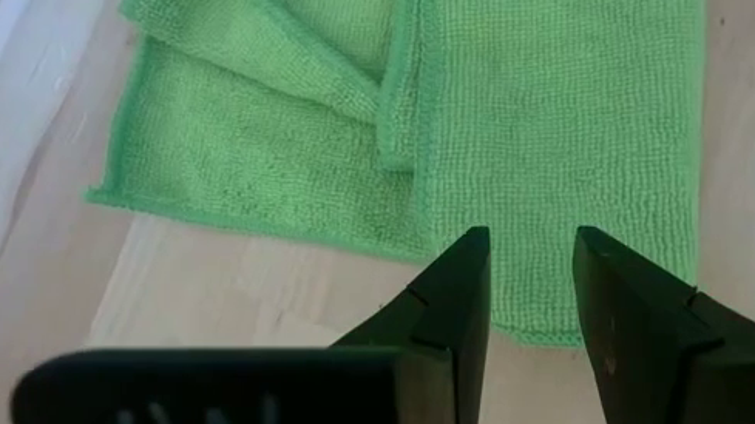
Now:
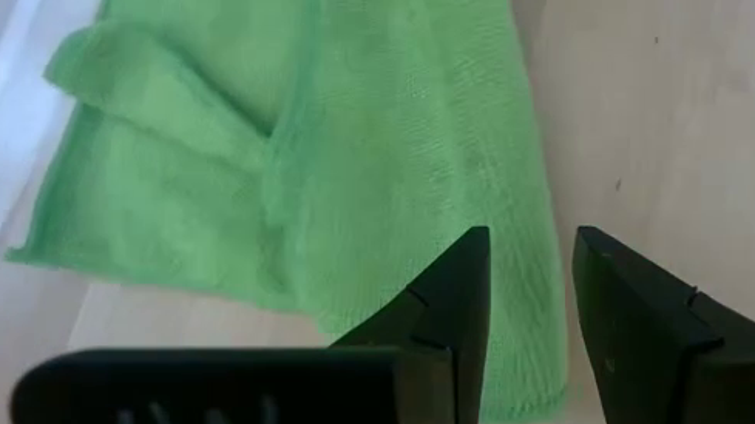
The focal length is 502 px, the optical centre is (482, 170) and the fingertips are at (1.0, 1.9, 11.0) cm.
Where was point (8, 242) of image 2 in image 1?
[80, 180]
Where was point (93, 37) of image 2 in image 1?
out of view
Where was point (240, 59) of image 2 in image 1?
[330, 4]
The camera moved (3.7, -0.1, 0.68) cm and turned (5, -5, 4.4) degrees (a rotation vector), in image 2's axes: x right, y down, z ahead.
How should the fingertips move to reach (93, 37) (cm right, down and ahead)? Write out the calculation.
In image 1: out of view, so can't triangulate
Depth ≈ 19.8 cm
Right of the camera ≈ -15.6 cm
Down from the camera ≈ -5.3 cm
Offset = (right, down, depth) - fingertips = (-15.6, -5.3, 19.8) - (1.0, 1.9, 11.0) = (-16.6, -7.2, 8.8) cm
Is that point where the fingertips would close? no
